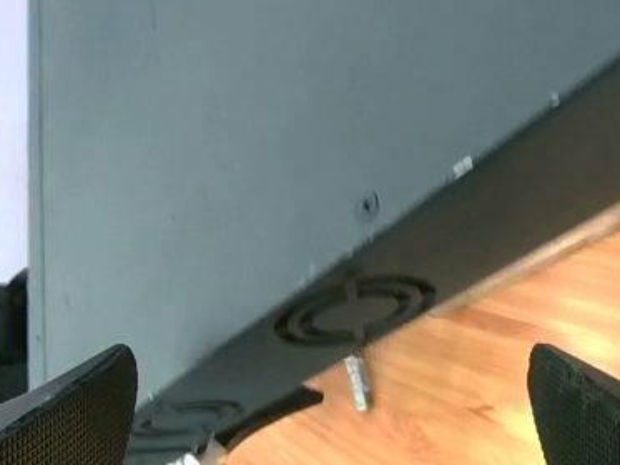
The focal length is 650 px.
<question>What is the depth value of point (155, 29)?</question>
<answer>21.2 cm.</answer>
<question>depth from camera for point (67, 387)</question>
<answer>11.6 cm.</answer>
<question>In this photo, does point (398, 151) lie less than 20 cm from the point the shot was taken from? Return a boolean.</question>
<answer>True</answer>
<question>Give the 3D distance separating point (236, 354) and point (379, 226).</question>
<answer>5.9 cm.</answer>
<question>Camera-to-point (236, 354) range?</question>
<answer>15.5 cm.</answer>
<question>How far does point (379, 226) lie from the point of view of this shot?</question>
<answer>11.5 cm.</answer>
<question>Need depth of point (609, 381) from the camera.</question>
<answer>11.3 cm.</answer>
